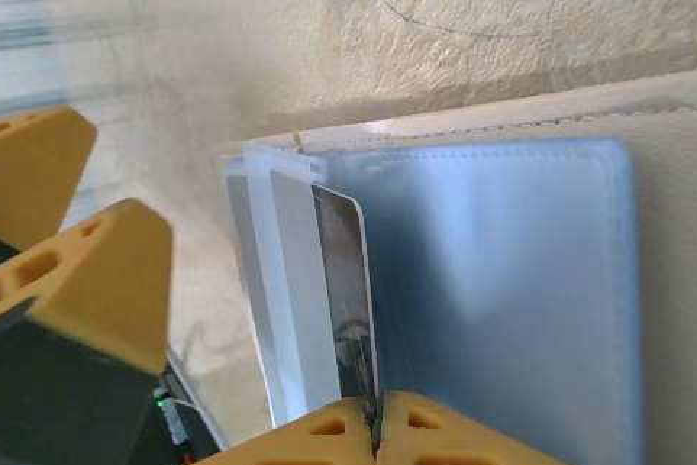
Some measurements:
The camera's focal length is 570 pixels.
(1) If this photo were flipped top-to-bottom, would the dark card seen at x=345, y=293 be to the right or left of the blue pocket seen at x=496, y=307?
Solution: left
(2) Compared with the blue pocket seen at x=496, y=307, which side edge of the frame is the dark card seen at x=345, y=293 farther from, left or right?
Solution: right
